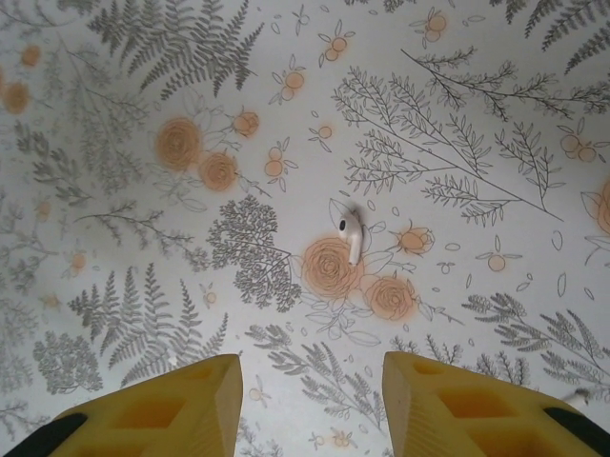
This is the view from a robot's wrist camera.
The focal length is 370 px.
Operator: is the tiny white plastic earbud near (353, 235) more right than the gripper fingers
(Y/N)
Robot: Y
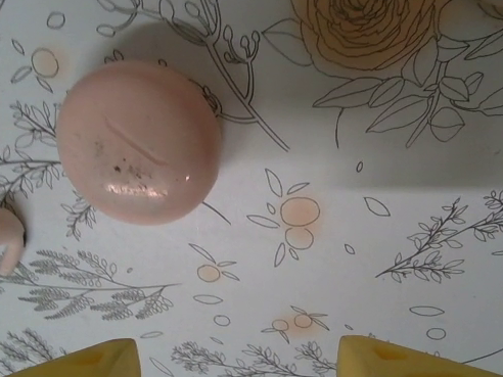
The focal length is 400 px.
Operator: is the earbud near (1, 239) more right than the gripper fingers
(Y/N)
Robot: N
